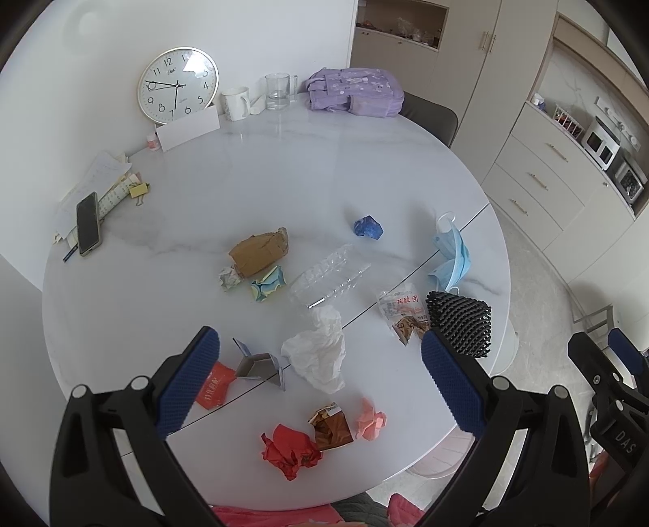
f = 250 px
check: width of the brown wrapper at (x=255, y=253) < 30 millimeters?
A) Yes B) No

B) No

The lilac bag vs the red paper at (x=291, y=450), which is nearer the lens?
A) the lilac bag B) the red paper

B) the red paper

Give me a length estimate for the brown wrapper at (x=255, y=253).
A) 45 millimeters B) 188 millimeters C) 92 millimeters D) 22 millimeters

C) 92 millimeters

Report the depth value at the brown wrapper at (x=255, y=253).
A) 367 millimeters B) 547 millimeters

A) 367 millimeters

